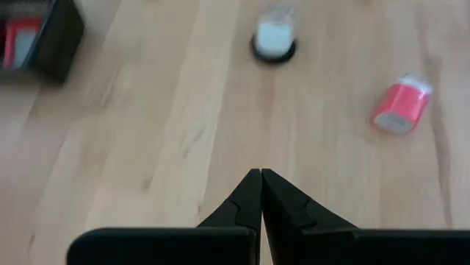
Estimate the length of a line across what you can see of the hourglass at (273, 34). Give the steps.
Actual span ≈ 3.8 cm
Opposite edges: (254, 34), (295, 34)
Apparent span = 295 - 254 = 41 px
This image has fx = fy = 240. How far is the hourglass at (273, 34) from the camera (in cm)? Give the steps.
Distance = focal length · actual span / apparent span = 240 · 3.8 / 41 = 22.2 cm
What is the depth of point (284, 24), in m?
0.202
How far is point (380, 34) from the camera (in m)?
0.238
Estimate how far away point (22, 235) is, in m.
0.192
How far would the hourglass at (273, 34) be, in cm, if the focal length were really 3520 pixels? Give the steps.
Distance = focal length · actual span / apparent span = 3520 · 3.8 / 41 = 326.2 cm
